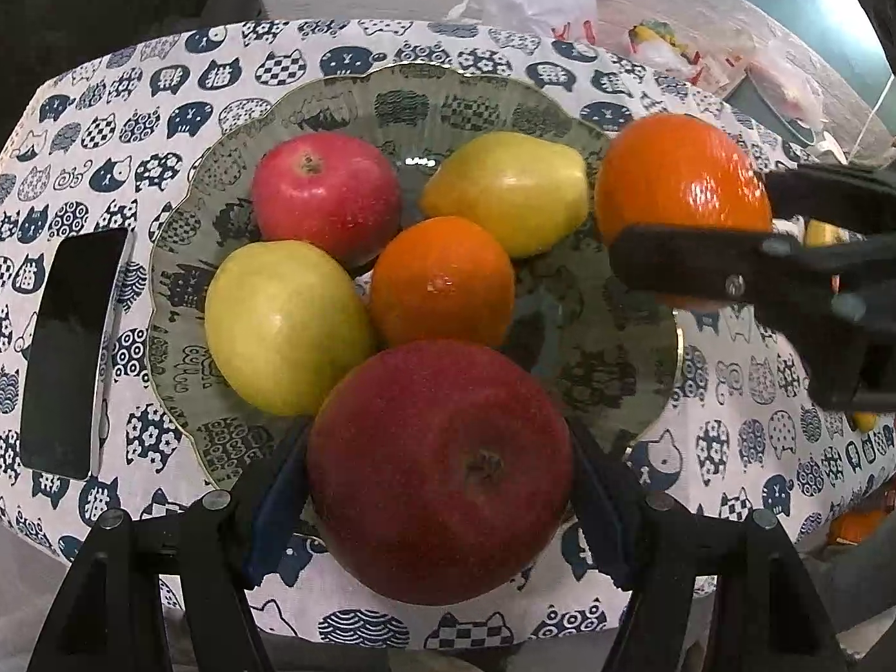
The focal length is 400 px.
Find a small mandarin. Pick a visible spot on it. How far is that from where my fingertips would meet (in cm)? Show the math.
Where the fingertips would meet: at (435, 419), depth ≈ 13.1 cm
Small mandarin: at (440, 281), depth ≈ 14.2 cm
Ahead = object depth − fingertip depth = 14.2 − 13.1 = 1.1 cm
Right of the fingertips ≈ 0.2 cm
Down from the fingertips ≈ -4.7 cm
Total distance = √(ahead² + right² + down²) = √(1.1² + 0.2² + (-4.7)²) = 4.8 cm
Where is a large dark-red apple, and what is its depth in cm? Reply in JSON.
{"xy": [440, 471], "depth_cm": 7.2}
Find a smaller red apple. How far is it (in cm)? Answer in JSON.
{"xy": [326, 197], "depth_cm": 16.2}
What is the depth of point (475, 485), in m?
0.073
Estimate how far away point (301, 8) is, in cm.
62.6
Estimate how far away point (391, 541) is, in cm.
6.7
